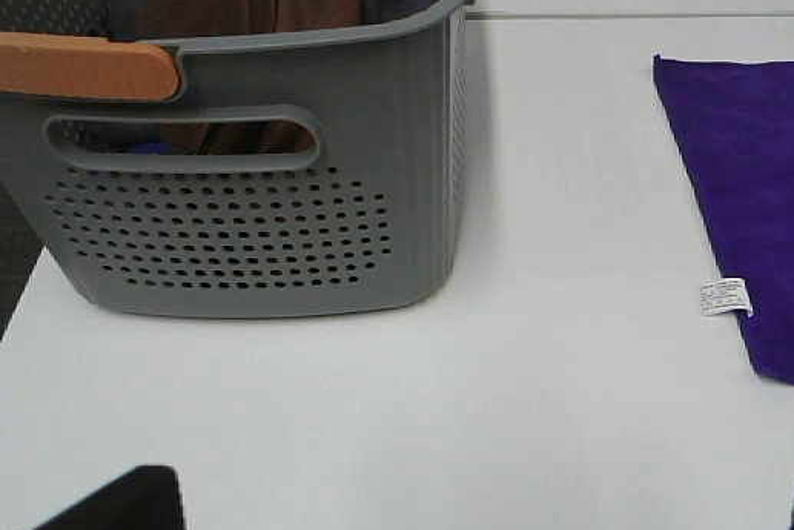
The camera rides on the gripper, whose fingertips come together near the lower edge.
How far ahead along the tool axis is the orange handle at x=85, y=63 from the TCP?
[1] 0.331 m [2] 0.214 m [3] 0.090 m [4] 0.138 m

2

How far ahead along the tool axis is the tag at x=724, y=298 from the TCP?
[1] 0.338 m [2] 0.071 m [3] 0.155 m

1

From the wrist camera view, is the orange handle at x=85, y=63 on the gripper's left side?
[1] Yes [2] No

1

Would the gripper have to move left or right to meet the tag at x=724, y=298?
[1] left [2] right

2

